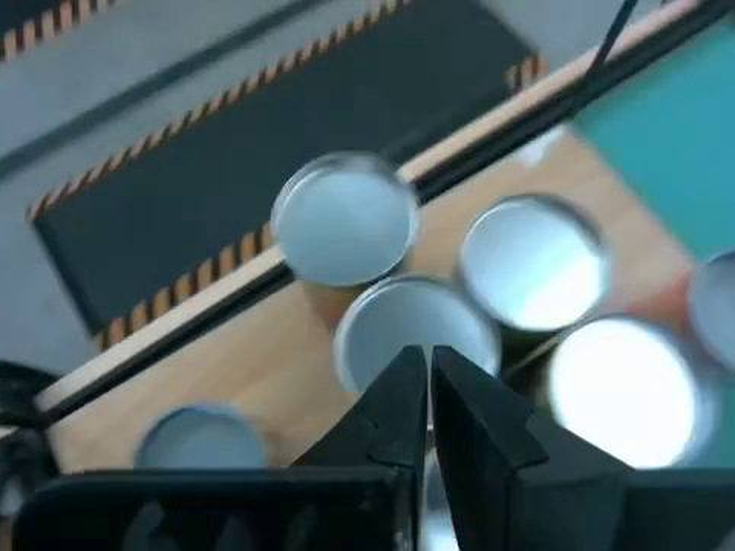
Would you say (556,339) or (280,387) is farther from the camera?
(280,387)

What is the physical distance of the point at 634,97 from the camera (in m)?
0.418

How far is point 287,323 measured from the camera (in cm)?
31.8

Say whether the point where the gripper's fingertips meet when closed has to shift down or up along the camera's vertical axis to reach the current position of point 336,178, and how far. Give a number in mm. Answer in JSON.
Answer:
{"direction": "up", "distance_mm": 68}

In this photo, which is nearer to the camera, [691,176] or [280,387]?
[280,387]

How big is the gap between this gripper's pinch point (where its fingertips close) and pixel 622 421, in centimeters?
14.3

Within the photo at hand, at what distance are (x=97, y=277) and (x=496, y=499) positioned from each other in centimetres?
142.3

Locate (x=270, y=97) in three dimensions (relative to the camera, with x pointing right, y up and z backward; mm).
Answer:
(-280, 516, -1448)

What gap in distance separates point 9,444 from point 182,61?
1.434m

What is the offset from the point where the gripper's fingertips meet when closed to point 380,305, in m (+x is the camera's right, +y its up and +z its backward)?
(-0.007, 0.006, -0.119)

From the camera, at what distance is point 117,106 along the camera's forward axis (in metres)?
1.466

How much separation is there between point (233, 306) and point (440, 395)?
28.7 cm

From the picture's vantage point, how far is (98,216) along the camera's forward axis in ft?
4.434

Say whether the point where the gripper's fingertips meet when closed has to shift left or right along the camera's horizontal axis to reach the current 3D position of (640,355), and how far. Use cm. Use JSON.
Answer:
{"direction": "right", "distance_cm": 10.8}

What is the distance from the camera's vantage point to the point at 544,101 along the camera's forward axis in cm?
40.6

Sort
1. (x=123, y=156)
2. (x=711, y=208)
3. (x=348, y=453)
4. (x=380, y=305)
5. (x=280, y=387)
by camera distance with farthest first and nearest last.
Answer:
(x=123, y=156) > (x=711, y=208) > (x=280, y=387) > (x=380, y=305) > (x=348, y=453)

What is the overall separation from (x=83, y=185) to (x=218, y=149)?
15.01 inches

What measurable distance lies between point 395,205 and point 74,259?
1.326 m

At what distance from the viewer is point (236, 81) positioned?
1.472 meters

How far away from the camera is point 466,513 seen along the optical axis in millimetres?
75

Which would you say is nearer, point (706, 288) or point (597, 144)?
point (706, 288)

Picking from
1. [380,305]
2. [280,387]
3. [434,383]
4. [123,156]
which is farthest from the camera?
[123,156]

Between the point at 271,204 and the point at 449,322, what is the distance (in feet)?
3.836

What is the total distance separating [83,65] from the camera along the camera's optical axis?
150.9 centimetres

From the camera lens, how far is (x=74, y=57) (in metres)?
1.518

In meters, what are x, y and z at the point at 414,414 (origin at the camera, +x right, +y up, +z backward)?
(0.007, -0.020, -0.072)

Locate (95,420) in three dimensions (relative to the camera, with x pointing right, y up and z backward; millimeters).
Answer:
(-165, -88, -304)
